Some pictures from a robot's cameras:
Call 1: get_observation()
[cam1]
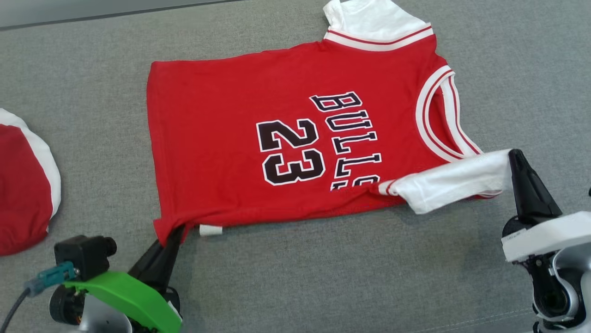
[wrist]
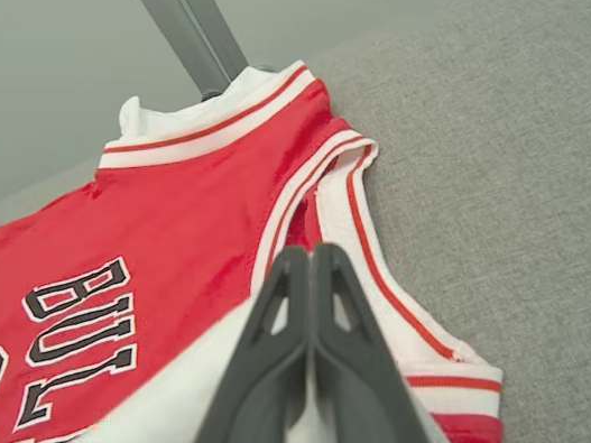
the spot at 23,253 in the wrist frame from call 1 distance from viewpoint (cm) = 34.8
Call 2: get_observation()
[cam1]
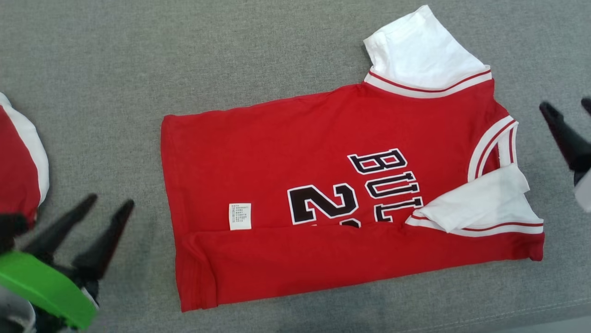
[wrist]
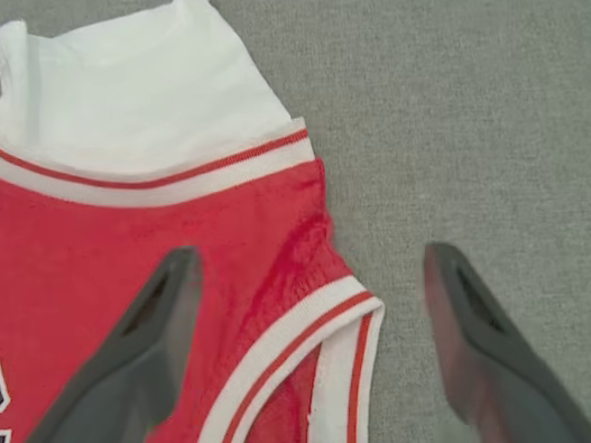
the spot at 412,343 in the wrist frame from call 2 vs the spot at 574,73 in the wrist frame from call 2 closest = spot at 412,343 in the wrist frame from call 2
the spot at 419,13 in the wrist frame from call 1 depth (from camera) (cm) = 37.8
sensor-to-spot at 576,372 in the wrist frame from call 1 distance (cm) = 18.0
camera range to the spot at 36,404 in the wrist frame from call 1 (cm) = 25.4
